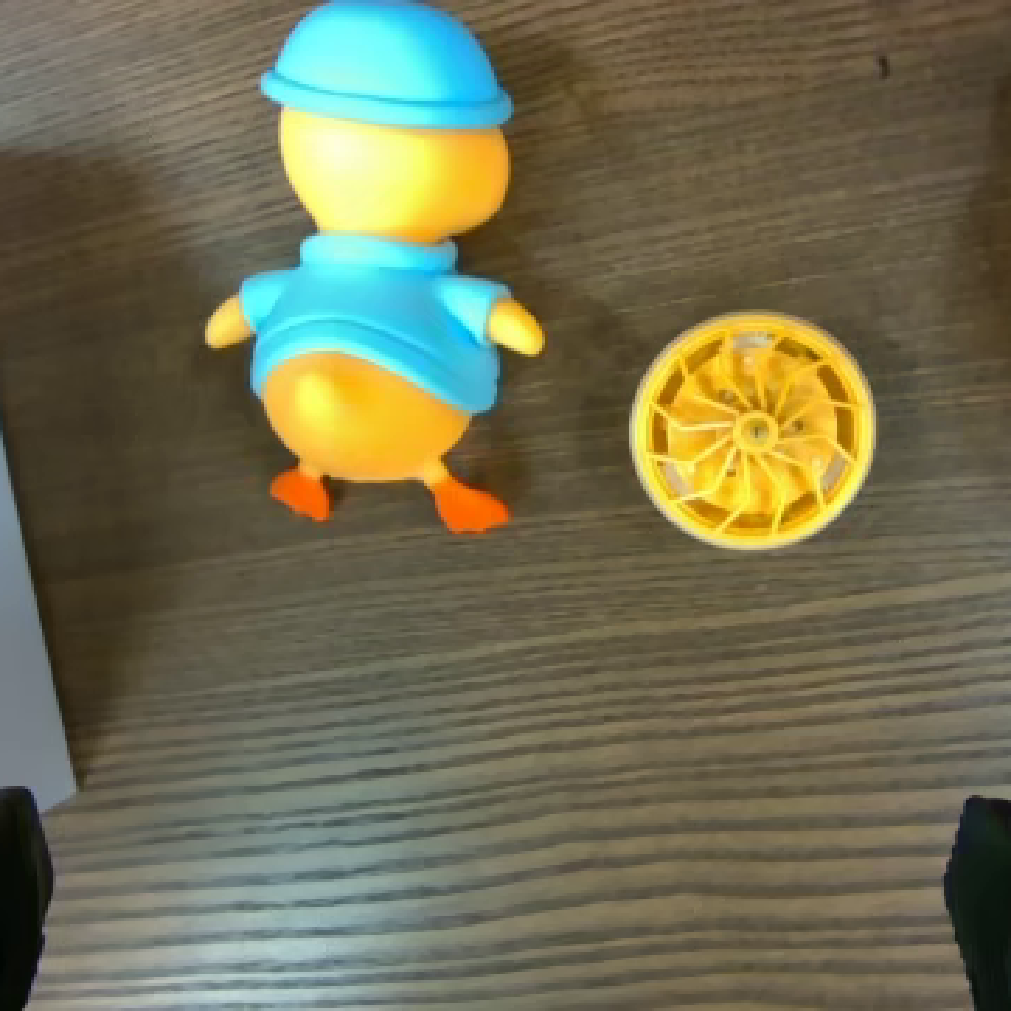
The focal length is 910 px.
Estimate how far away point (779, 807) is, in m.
0.227
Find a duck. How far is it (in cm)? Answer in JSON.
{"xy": [374, 327], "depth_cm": 19.0}
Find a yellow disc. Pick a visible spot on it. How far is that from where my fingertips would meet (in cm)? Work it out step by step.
Where the fingertips would meet: pixel (503, 836), depth: about 9.5 cm
Yellow disc: pixel (754, 408), depth: about 19.3 cm
Ahead = object depth - fingertip depth = 19.3 - 9.5 = 9.8 cm
Right of the fingertips: about 5.3 cm
Down from the fingertips: about -5.5 cm
Total distance = sqrt(ahead^2 + right^2 + down^2) = sqrt(9.8^2 + 5.3^2 + (-5.5)^2) = 12.4 cm
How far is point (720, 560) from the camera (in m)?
0.225
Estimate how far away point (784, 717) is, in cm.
22.5
